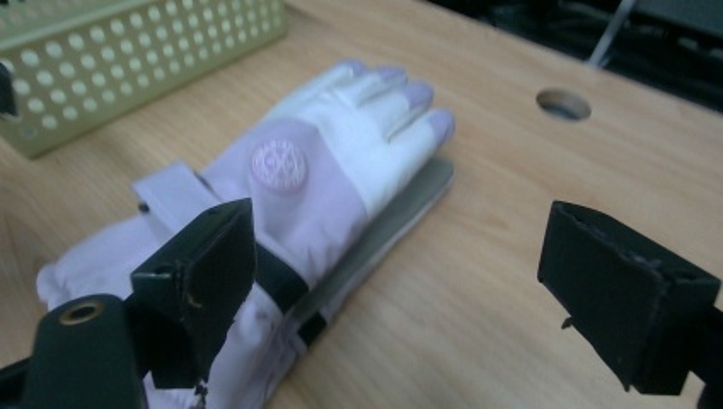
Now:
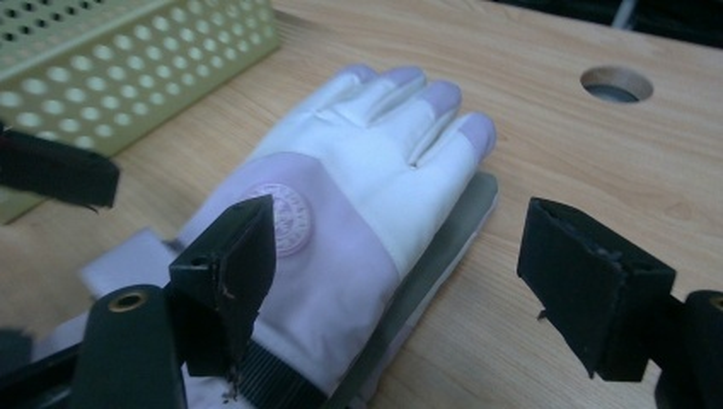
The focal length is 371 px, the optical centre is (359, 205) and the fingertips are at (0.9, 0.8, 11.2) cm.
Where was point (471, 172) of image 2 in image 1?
[430, 153]
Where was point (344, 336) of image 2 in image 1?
[324, 249]
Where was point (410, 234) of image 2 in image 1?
[378, 188]
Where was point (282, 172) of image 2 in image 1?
[287, 134]
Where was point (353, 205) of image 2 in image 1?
[339, 163]
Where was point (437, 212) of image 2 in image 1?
[401, 176]
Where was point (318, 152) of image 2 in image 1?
[316, 122]
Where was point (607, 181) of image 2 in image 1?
[541, 179]
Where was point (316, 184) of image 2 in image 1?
[312, 145]
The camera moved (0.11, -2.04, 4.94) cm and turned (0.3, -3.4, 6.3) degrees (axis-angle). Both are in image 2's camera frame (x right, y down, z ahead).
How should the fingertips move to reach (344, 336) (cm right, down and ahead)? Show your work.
Match in image 1: (324, 249)
Lens distortion: small
With the camera's turn undone = (324, 249) rotated by (-0.3, 3.4, -6.3) degrees = (351, 253)
Parallax in y = 253 - 336 = -83 px
Pixels from centre = 253 - 205 = 48 px
Depth = (focal length * move down - pixels from centre * move ahead) / parallax = (371 * (-2.04) - 48 * 4.94) / (-83) = (-756.84 - 237.12) / (-83) = -993.96 / (-83) = 12.0 cm
Right of the camera = (x - centre x) * depth / focal length = (344 - 359) * 12.0 / 371 = -0.5 cm
Down from the camera = (y - centre y) * depth / focal length = (336 - 205) * 12.0 / 371 = 4.2 cm
Offset = (right, down, depth) - fingertips = (-0.5, 4.2, 12.0) - (0.9, 0.8, 11.2) = (-1.4, 3.4, 0.8) cm
Between the fingers? no
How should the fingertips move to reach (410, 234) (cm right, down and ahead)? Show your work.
Match in image 1: (378, 188)
Lens distortion: small
With the camera's turn undone = (378, 188) rotated by (-0.3, 3.4, -6.3) degrees = (398, 187)
Parallax in y = 187 - 234 = -47 px
Pixels from centre = 187 - 205 = -18 px
Depth = (focal length * move down - pixels from centre * move ahead) / parallax = (371 * (-2.04) - (-18) * 4.94) / (-47) = (-756.84 - (-88.92)) / (-47) = -667.92 / (-47) = 14.2 cm
Right of the camera = (x - centre x) * depth / focal length = (410 - 359) * 14.2 / 371 = 2.0 cm
Down from the camera = (y - centre y) * depth / focal length = (234 - 205) * 14.2 / 371 = 1.1 cm
Offset = (right, down, depth) - fingertips = (2.0, 1.1, 14.2) - (0.9, 0.8, 11.2) = (1.1, 0.3, 3.0) cm
Between the fingers? no
